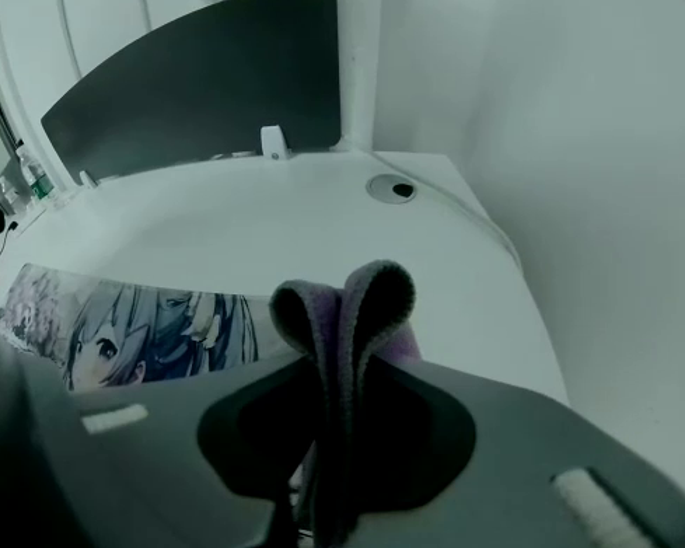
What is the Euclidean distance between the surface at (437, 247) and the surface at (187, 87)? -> It comes to 429 millimetres.
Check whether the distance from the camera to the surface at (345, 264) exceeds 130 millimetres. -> yep
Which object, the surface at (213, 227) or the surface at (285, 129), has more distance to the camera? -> The surface at (285, 129) is further.
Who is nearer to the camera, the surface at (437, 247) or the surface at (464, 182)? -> The surface at (437, 247), I think.
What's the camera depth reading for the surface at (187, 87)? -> Estimated at 208 millimetres.
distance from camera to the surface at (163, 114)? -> I'd say 237 millimetres.
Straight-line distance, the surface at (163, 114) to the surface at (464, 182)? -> The distance is about 521 millimetres.
